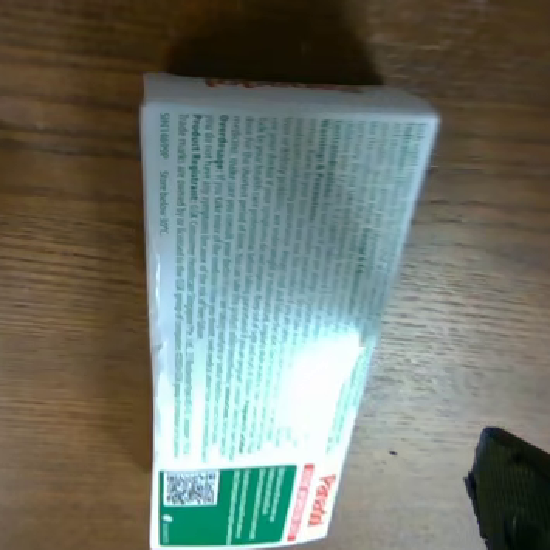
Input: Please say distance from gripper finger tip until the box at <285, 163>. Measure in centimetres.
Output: 6 centimetres.
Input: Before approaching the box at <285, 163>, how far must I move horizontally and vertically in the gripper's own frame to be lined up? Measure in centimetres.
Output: 1 centimetre to the right; 5 centimetres up.
